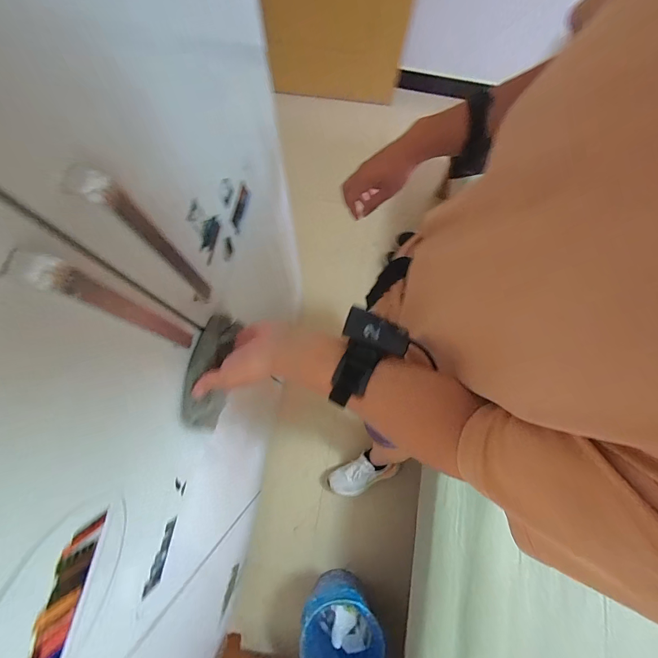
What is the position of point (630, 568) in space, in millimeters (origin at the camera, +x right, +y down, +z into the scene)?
(180, 143, 191)

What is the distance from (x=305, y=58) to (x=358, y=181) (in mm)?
1568

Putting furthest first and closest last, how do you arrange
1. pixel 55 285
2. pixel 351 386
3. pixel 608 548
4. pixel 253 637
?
pixel 253 637 > pixel 351 386 > pixel 608 548 > pixel 55 285

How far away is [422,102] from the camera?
184.7 centimetres

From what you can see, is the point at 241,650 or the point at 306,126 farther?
the point at 306,126

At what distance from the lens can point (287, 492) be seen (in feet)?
4.14

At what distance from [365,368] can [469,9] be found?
2091mm

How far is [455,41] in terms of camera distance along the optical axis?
1.65 metres

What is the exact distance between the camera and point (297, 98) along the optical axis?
1805 millimetres

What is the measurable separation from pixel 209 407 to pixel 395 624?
1091mm

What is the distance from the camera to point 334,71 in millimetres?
1791

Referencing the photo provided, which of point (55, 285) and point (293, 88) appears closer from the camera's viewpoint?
point (55, 285)

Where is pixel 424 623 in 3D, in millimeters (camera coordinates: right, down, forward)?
(229, 709, 774)

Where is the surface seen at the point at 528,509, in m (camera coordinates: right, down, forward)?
(0.150, 0.136, 0.242)

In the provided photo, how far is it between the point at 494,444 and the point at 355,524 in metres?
1.12

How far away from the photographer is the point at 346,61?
5.920 ft

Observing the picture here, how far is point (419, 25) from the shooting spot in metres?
1.59

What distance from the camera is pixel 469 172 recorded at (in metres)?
0.52

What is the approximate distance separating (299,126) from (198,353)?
1736mm

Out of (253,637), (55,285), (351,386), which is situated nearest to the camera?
(55,285)

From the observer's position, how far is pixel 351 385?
1.098 ft

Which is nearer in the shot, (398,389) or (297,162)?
(398,389)
